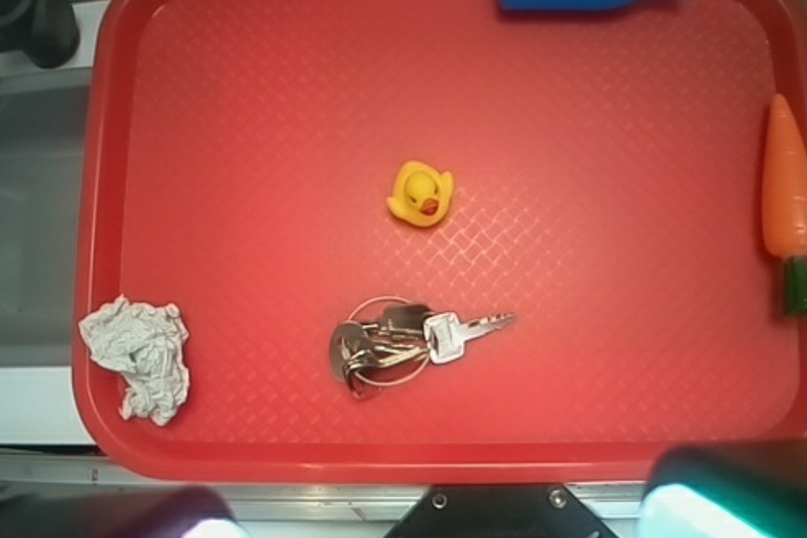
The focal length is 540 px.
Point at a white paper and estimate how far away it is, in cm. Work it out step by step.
Location: (139, 357)
Edge pixels: (116, 299), (177, 412)
Size in the image = √((177 − 116)² + (412 − 299)²) = 128 px
Physical size ≈ 6.5 cm
Distance = focal length × physical size ÷ size in the image = 540 × 6.5 ÷ 128 = 27.4 cm
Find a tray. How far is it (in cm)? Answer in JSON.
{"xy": [609, 262], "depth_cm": 29.3}
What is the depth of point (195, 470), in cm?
26.7
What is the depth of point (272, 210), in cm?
29.4
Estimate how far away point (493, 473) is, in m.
0.269
